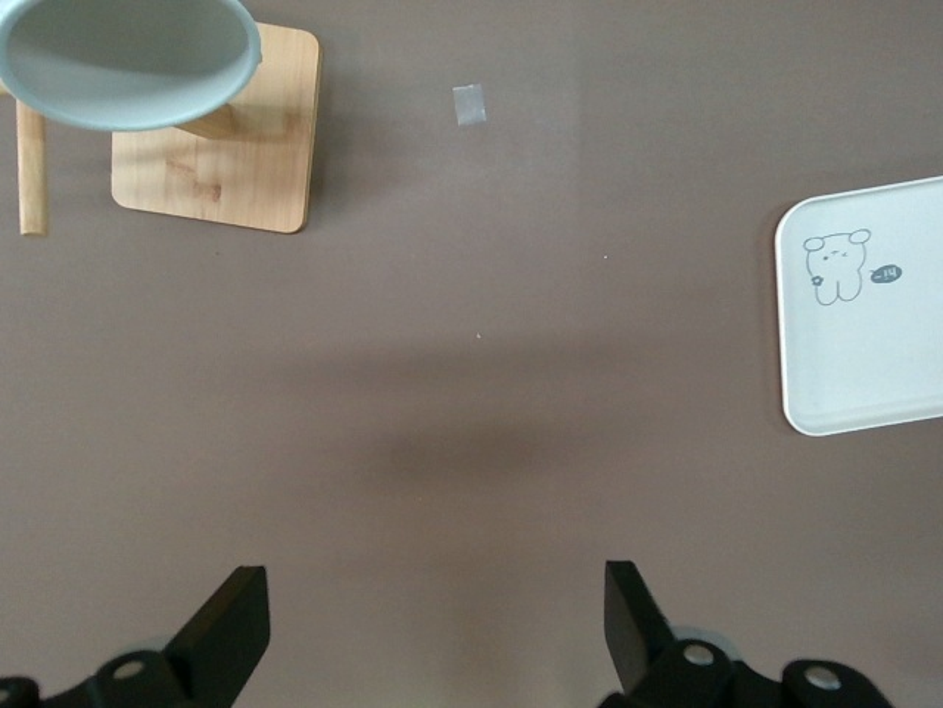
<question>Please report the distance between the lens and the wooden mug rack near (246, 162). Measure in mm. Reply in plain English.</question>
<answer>Somewhere near 472 millimetres.</answer>
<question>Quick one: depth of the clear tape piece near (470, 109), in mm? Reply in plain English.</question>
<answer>The camera is 474 millimetres from the clear tape piece near (470, 109).</answer>
